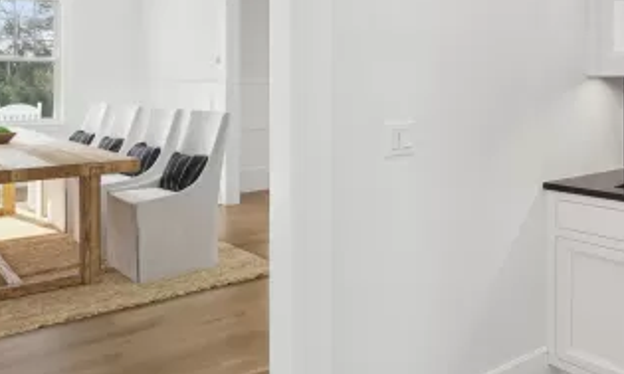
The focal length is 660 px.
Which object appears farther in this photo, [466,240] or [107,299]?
[107,299]

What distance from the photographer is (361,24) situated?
6.35 feet

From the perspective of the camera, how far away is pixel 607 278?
7.63ft

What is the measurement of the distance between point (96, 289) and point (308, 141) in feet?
9.05

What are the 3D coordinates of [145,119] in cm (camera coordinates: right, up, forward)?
(-133, 59, 568)

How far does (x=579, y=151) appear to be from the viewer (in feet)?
8.67

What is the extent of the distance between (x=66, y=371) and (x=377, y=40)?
2098 mm

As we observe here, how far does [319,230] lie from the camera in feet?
6.30

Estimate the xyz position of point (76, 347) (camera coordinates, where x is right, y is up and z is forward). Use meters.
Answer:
(-1.06, -0.72, 3.42)

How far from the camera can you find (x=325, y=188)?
191cm

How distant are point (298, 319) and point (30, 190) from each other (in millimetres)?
5319

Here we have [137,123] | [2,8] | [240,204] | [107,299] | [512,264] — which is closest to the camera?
[512,264]

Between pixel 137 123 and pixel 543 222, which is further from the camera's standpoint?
pixel 137 123

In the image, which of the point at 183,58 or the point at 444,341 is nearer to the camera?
the point at 444,341

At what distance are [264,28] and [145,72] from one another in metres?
2.05

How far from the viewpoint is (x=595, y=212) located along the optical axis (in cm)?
233

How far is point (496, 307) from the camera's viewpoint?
2420 millimetres

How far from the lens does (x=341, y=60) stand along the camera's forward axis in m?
1.91

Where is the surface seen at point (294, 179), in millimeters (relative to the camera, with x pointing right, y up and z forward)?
(-39, 29, 1860)

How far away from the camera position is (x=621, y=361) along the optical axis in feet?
7.59

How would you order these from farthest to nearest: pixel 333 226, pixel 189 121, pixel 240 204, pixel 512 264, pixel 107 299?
pixel 240 204 > pixel 189 121 > pixel 107 299 > pixel 512 264 > pixel 333 226

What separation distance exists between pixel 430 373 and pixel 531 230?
2.20 feet

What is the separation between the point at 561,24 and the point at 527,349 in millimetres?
1282
